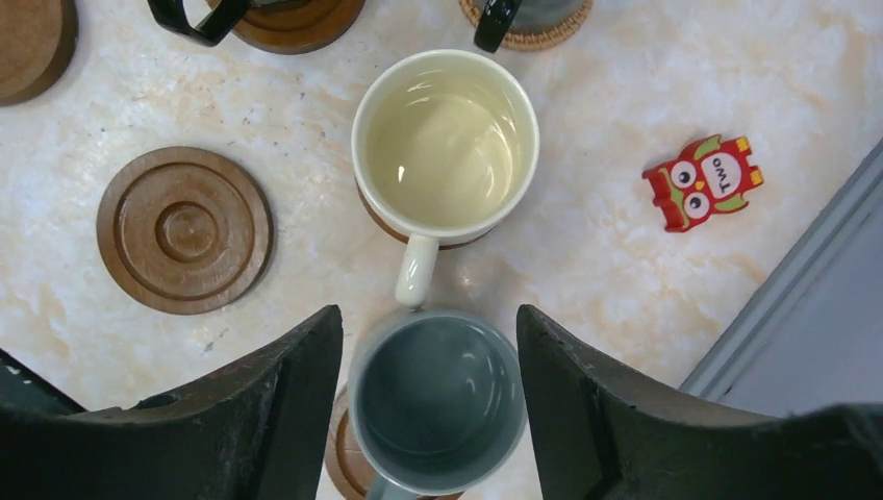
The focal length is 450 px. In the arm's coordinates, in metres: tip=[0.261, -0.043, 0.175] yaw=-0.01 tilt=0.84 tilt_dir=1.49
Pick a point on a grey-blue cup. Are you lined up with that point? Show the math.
Grey-blue cup: pixel (436, 395)
Where the gripper would land if it went straight down: (419, 288)
Gap right in the picture ~ 0.016 m
Gap up in the picture ~ -0.081 m
Picture right, in the arm's axes = (cos(yaw), sin(yaw)) = (cos(-0.01), sin(-0.01)) = (1.000, -0.010)
Picture up, in the arm's axes = (-sin(yaw), cos(yaw)) = (0.010, 1.000)
Move = gap right * picture right + gap up * picture up = 0.016 * (1.000, -0.010) + (-0.081) * (0.010, 1.000) = (0.015, -0.081) m
Target = tip + move = (0.261, -0.043) + (0.015, -0.081) = (0.276, -0.124) m
Length of the move = sqrt(0.015**2 + (-0.081)**2) = 0.082 m
Lined up (within 0.02 m)? 0.082 >= 0.02, so no
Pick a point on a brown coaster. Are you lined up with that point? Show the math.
Brown coaster: pixel (185, 233)
Where the gripper would land if it went straight down: (419, 288)
Gap right in the picture ~ -0.150 m
Gap up in the picture ~ 0.027 m
Picture right, in the arm's axes = (cos(yaw), sin(yaw)) = (cos(-0.01), sin(-0.01)) = (1.000, -0.010)
Picture up, in the arm's axes = (-sin(yaw), cos(yaw)) = (0.010, 1.000)
Move = gap right * picture right + gap up * picture up = -0.150 * (1.000, -0.010) + 0.027 * (0.010, 1.000) = (-0.150, 0.029) m
Target = tip + move = (0.261, -0.043) + (-0.150, 0.029) = (0.111, -0.014) m
Length of the move = sqrt((-0.150)**2 + 0.029**2) = 0.153 m
Lined up (within 0.02 m)? 0.153 >= 0.02, so no
